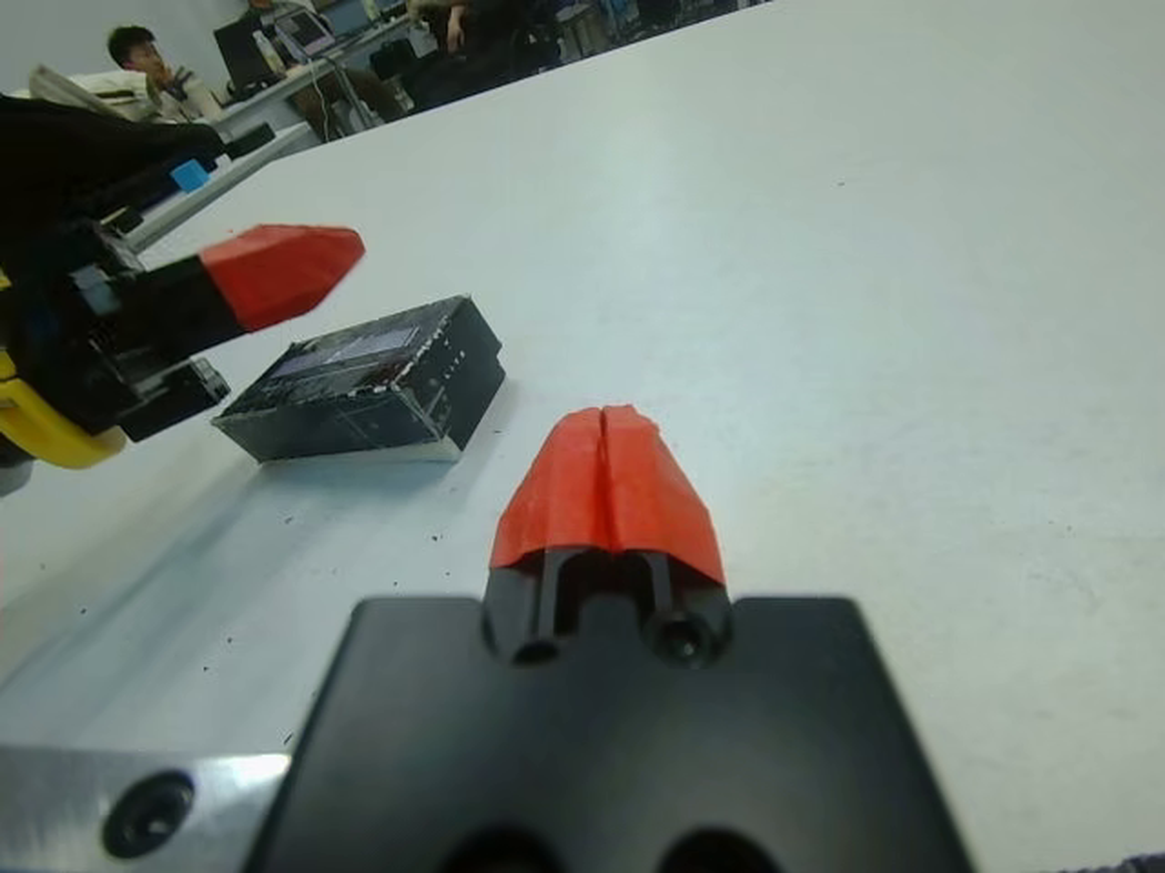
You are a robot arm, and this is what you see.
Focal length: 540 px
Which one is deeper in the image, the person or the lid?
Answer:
person
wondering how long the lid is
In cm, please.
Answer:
12.0
